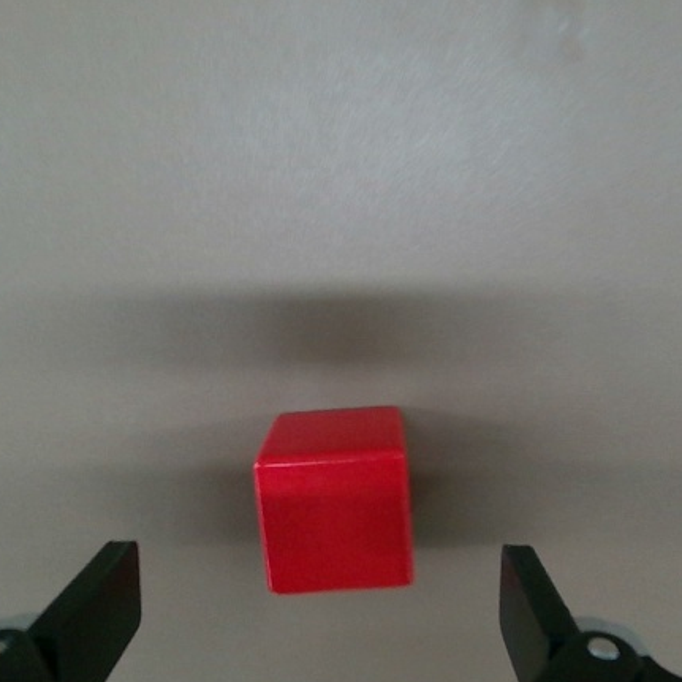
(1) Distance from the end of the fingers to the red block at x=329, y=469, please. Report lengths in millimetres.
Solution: 38mm
